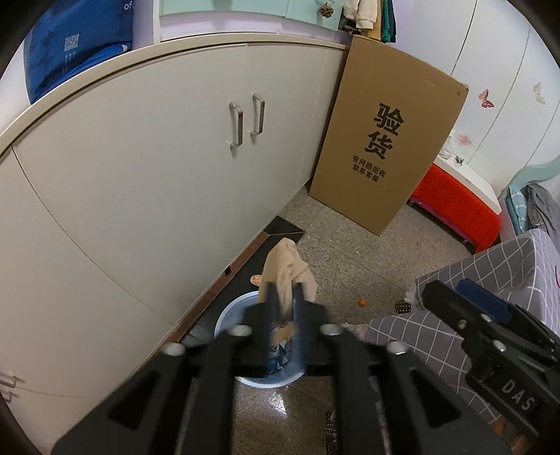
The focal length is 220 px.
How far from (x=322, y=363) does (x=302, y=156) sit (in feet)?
2.705

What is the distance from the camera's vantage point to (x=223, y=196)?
1.640 feet

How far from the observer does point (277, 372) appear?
1.811ft

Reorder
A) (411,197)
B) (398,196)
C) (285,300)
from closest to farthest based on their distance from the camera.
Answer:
(285,300) → (398,196) → (411,197)

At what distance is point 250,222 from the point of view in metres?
0.733

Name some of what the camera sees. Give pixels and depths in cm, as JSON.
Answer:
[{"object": "crumpled brown paper bag", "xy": [287, 266], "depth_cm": 11.9}, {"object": "pale blue trash bin", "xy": [224, 317], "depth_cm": 47.8}]

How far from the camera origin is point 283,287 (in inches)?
4.44

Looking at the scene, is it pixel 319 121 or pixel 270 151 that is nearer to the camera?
pixel 270 151

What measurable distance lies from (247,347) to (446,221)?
1455mm

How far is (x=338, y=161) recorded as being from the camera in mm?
885

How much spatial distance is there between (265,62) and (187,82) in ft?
0.613

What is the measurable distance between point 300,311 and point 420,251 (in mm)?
1195

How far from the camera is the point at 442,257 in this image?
100.7 centimetres

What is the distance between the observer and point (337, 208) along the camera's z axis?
42.03 inches

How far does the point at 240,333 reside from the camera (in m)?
0.076

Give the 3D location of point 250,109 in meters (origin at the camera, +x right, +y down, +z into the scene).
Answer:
(-0.065, -0.261, 0.393)

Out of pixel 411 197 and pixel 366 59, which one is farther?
pixel 411 197

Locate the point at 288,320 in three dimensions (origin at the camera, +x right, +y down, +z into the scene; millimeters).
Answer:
(4, 49, 116)
